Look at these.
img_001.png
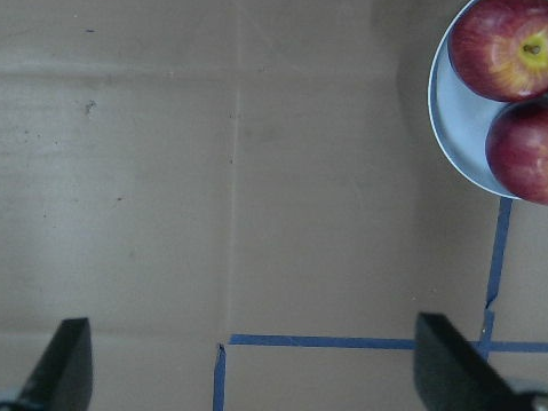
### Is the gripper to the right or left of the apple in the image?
left

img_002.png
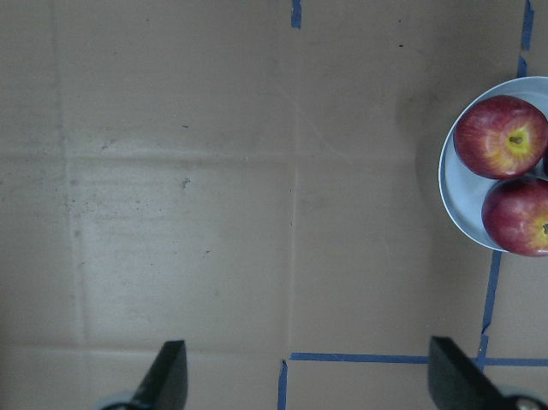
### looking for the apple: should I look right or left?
right

